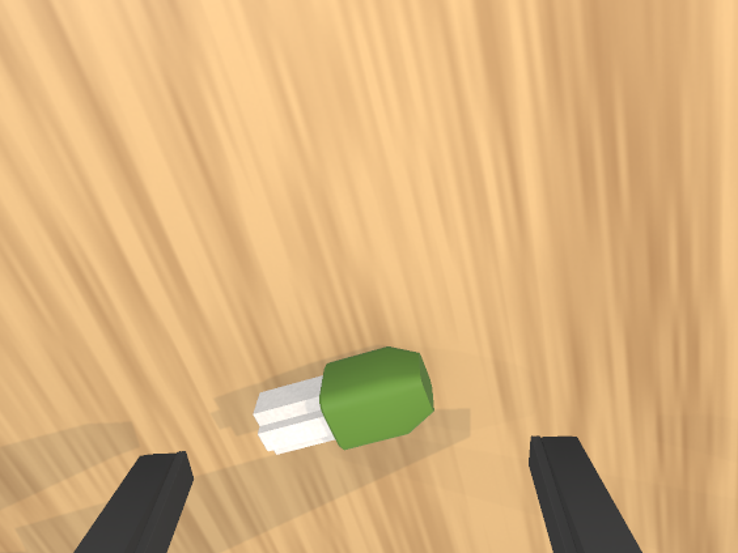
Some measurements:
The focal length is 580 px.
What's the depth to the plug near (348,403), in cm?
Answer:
Somewhere near 11.2 centimetres.
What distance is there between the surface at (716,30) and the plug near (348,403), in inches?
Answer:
roughly 3.6 inches
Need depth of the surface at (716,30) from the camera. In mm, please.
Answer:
It's roughly 91 millimetres from the lens.
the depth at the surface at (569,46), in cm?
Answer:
Looks like 9.3 centimetres.
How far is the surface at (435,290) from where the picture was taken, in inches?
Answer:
That's 4.6 inches.
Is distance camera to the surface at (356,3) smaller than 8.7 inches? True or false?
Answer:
True
